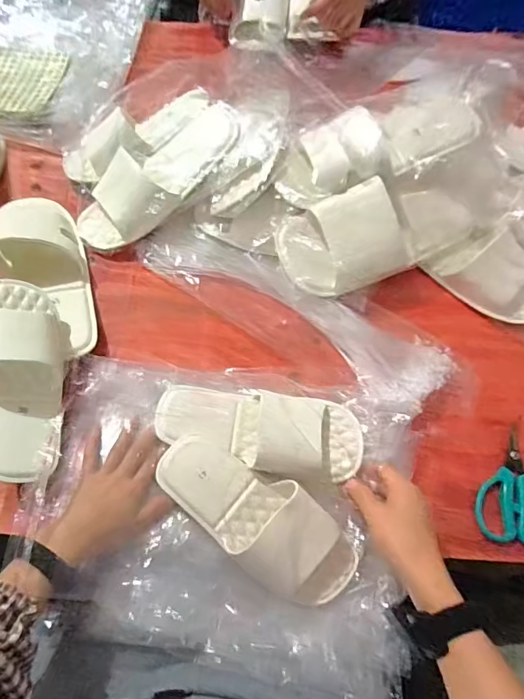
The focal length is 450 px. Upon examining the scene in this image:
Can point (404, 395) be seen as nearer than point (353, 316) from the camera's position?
Yes

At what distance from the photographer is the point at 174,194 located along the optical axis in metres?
0.634

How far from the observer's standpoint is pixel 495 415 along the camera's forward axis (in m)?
0.576

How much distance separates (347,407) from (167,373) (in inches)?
8.50

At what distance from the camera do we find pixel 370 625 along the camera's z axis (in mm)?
435

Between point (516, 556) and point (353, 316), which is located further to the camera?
point (353, 316)

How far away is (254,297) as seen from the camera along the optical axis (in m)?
0.613

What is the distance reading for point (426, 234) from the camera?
2.186ft

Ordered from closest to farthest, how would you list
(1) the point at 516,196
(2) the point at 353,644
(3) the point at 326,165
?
(2) the point at 353,644
(3) the point at 326,165
(1) the point at 516,196

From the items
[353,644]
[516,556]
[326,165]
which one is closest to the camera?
[353,644]

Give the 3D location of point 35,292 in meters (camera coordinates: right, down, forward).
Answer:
(-0.269, -0.065, 0.515)

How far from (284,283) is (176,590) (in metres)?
0.397

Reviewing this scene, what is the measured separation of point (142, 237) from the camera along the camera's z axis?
63.7 centimetres

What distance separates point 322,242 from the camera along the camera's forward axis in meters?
0.606

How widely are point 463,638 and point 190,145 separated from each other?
2.067 ft

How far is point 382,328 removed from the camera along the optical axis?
2.026 ft

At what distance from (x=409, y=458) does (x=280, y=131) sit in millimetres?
419

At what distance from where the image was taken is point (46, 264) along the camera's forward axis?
0.555 m

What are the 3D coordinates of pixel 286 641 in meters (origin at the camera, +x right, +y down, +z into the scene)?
(0.026, 0.296, 0.421)

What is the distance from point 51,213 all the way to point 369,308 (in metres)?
0.446

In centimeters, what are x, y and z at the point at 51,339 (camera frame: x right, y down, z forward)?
(-25.1, -1.0, 51.1)

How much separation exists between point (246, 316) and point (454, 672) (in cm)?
43.0

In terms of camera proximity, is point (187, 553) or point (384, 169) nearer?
point (187, 553)
